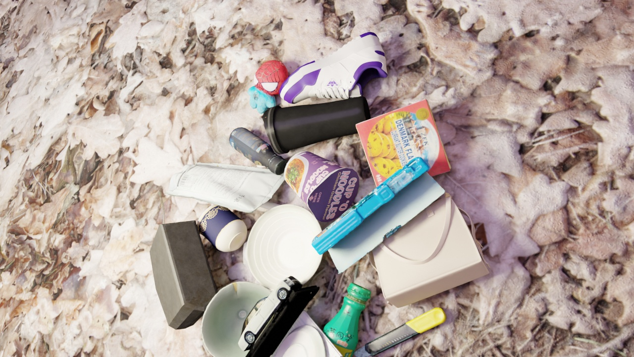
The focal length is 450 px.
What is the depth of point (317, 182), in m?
0.865
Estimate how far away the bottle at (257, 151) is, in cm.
104.1
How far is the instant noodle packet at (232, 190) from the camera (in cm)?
103.9
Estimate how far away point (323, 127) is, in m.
0.921
